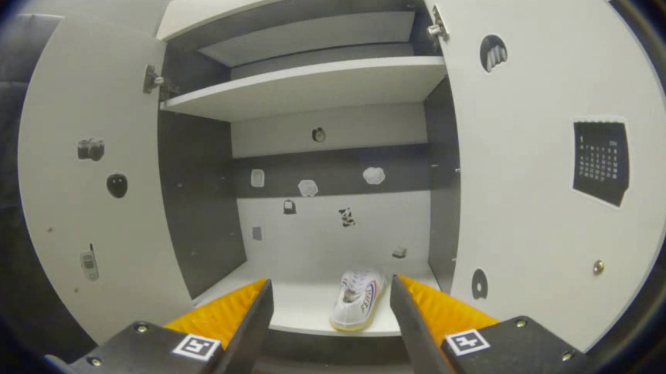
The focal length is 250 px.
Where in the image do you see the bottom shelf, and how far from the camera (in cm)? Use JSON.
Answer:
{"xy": [289, 300], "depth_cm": 43.6}

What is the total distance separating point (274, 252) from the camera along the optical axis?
615 millimetres

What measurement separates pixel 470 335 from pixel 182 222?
1.536ft

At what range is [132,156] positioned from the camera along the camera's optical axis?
0.911 ft

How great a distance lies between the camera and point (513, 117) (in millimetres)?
138

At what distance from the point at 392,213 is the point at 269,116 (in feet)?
1.307

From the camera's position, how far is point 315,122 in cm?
56.3

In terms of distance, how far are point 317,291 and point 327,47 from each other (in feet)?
2.041

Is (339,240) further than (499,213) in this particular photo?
Yes

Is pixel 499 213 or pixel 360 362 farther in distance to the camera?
pixel 360 362

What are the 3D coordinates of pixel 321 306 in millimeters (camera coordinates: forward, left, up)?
(413, 21, -255)

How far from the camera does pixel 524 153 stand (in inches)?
5.19

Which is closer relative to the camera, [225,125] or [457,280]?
[457,280]

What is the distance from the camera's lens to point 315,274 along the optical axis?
0.545 m

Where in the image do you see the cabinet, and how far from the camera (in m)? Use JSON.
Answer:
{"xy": [313, 89], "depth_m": 0.378}

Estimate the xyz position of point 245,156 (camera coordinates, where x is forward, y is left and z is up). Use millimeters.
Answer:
(595, 223, 88)

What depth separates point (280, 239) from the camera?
1.995ft

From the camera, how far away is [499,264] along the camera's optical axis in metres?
0.170
